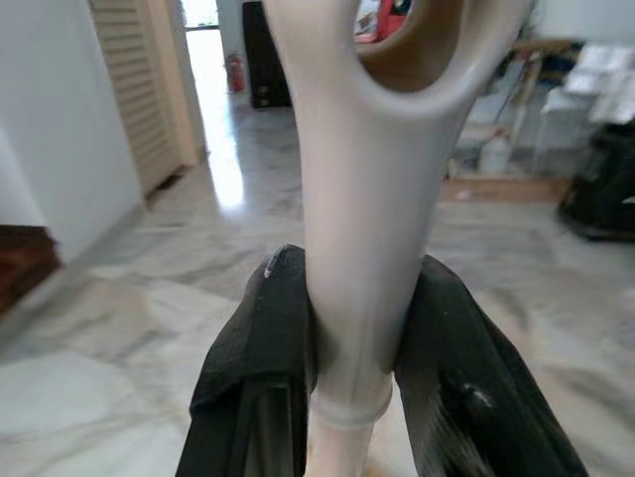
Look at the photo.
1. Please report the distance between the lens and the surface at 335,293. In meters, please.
0.071 m
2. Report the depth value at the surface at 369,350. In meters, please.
0.079 m
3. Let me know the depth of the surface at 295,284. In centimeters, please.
7.4 cm
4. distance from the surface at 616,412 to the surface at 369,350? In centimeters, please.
112.2 cm
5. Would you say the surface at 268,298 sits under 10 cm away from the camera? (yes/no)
yes
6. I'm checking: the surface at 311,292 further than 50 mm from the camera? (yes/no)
yes
